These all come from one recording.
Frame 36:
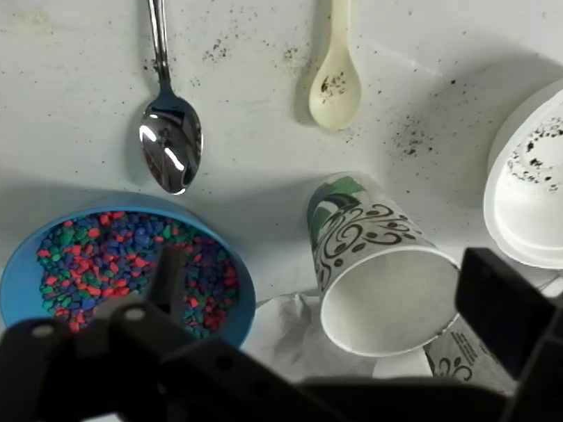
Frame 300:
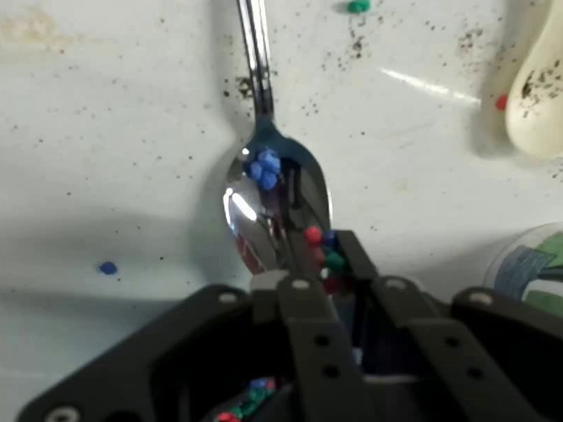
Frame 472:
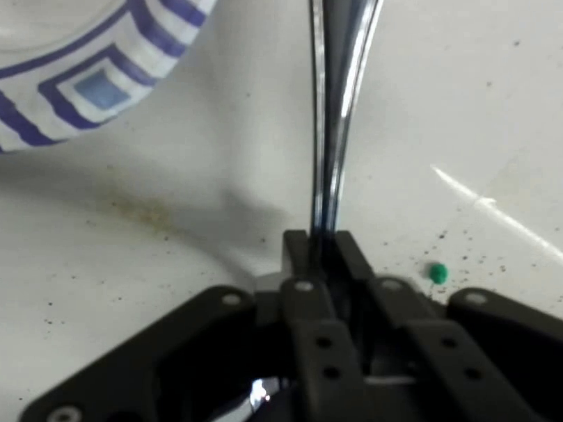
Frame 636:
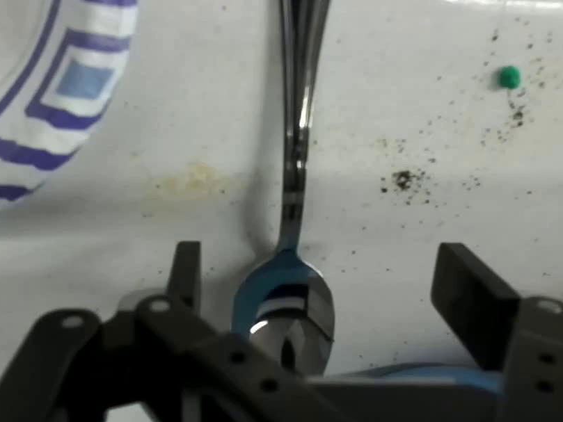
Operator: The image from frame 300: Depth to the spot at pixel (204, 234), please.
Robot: Roughly 215 millimeters.
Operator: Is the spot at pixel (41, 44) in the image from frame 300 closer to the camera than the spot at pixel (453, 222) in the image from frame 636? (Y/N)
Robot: Y.
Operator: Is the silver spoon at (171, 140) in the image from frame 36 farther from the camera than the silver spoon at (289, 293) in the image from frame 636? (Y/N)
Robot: Y.
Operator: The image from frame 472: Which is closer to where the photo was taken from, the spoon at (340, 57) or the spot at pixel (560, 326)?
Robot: The spot at pixel (560, 326).
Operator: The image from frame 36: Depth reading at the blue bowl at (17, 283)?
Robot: Roughly 330 millimeters.
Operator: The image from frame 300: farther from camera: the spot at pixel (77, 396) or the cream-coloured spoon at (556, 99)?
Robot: The cream-coloured spoon at (556, 99).
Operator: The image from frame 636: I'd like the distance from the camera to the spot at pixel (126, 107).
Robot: Roughly 158 millimeters.
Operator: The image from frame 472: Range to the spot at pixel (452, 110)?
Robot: Roughly 173 millimeters.
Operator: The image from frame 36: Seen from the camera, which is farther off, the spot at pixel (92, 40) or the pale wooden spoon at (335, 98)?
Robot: The pale wooden spoon at (335, 98).
